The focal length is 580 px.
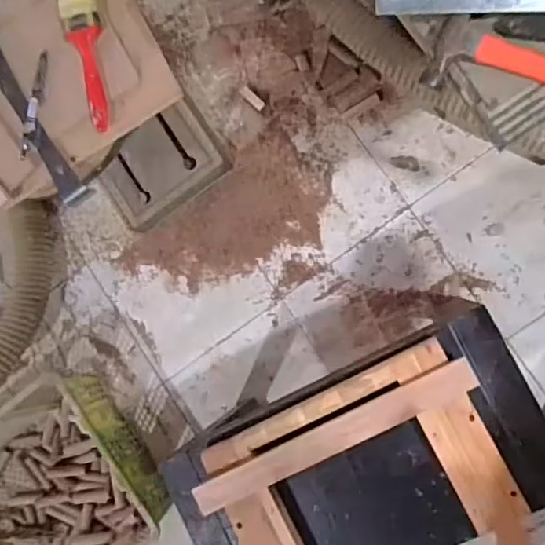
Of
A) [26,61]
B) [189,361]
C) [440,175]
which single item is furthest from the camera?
[189,361]

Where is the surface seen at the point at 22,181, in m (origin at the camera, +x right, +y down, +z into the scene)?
(-0.318, -0.116, 0.753)

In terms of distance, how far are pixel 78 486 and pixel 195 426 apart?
266mm

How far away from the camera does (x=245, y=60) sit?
3.707 ft

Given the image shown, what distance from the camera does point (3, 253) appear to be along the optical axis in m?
1.257

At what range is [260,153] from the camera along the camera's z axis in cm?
111.5

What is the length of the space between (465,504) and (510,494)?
2.09 inches

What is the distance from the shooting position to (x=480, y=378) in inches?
27.27

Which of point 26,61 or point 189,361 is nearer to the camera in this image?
point 26,61

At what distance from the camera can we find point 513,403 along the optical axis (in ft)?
2.231

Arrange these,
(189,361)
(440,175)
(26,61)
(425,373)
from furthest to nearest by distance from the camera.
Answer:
1. (189,361)
2. (440,175)
3. (26,61)
4. (425,373)

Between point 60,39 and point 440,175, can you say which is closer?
point 60,39

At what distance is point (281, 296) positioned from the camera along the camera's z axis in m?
1.115

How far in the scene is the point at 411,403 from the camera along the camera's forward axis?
675 millimetres

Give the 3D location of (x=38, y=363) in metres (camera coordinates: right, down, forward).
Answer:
(-0.484, 0.189, 1.224)

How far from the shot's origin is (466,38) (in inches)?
20.52

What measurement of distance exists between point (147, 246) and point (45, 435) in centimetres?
43.1

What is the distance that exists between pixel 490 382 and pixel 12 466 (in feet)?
3.351

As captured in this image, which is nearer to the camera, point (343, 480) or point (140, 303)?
point (343, 480)

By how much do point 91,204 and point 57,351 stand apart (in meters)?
0.315

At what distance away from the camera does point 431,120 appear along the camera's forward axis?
1.046 m

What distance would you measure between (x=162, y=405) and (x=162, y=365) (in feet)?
0.263

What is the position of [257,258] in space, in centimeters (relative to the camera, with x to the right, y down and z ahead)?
(-2.8, -2.7, 112.1)
